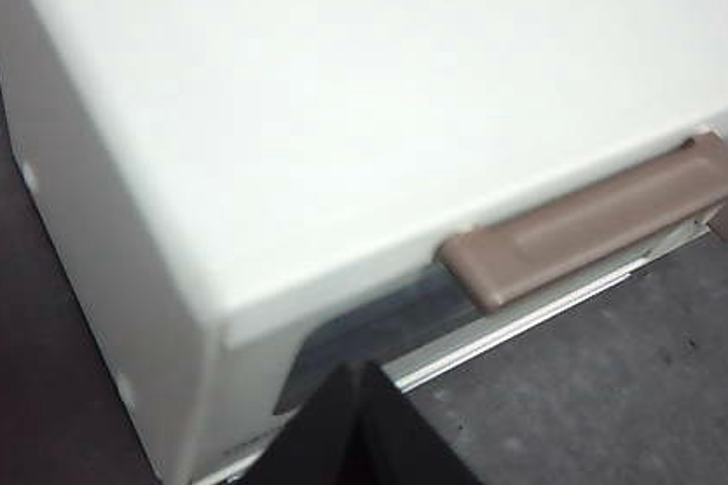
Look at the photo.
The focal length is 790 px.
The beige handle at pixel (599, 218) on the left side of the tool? No
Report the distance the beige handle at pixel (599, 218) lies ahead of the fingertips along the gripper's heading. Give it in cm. Counting only the direction the gripper points, the beige handle at pixel (599, 218) is ahead of the jaw tips by 14.4 centimeters.
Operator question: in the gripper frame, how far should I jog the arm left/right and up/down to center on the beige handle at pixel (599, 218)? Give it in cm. In the tool frame, pointing the fingers straight at the beige handle at pixel (599, 218) calls for a shift of 8.0 centimeters right and 3.1 centimeters down.
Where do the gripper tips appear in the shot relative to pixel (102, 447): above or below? The gripper tips appear above pixel (102, 447) in the shot.
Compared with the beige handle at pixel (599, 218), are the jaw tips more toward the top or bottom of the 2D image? The jaw tips are closer to the bottom edge than the beige handle at pixel (599, 218).
